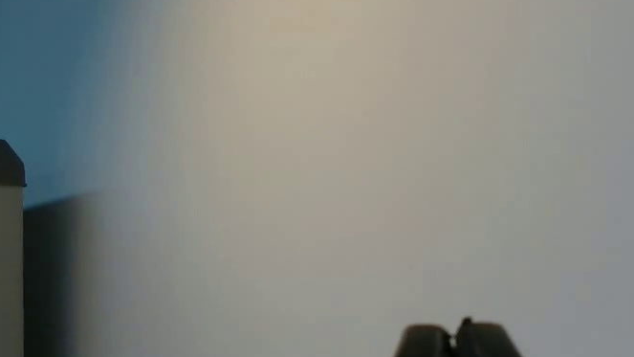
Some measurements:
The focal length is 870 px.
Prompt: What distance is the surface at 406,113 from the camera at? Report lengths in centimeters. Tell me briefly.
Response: 80 centimetres, roughly.

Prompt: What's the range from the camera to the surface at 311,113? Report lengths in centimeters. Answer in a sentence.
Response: The depth is 89 centimetres.

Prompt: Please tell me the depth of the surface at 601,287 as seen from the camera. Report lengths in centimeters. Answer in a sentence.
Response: It's about 66 centimetres away.

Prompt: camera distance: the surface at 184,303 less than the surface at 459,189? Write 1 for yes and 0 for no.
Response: 0

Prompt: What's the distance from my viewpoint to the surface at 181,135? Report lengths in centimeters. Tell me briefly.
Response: Maybe 104 centimetres.

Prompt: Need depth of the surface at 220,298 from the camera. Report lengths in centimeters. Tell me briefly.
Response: Roughly 98 centimetres from the viewpoint.

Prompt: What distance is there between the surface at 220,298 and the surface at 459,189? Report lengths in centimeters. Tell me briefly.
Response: Somewhere around 35 centimetres.

